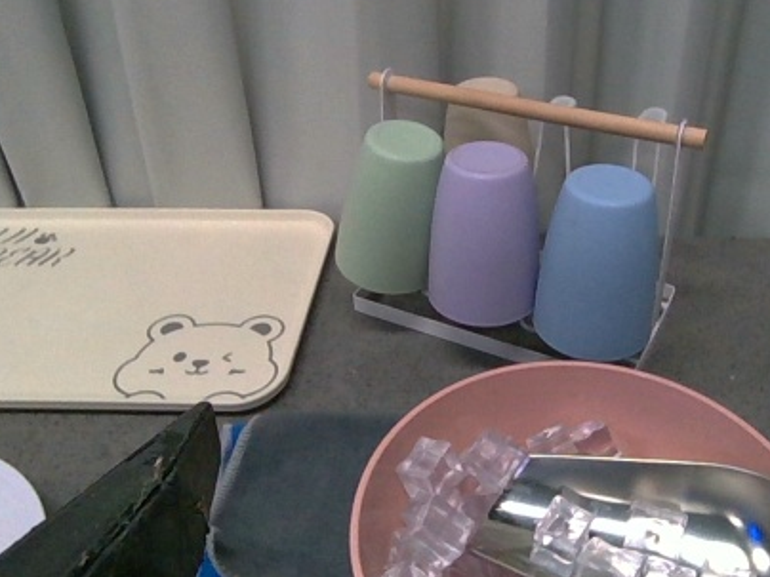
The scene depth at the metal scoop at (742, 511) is 12.4 in.
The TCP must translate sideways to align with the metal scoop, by 4.4 in to the right.
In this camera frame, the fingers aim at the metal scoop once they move down.
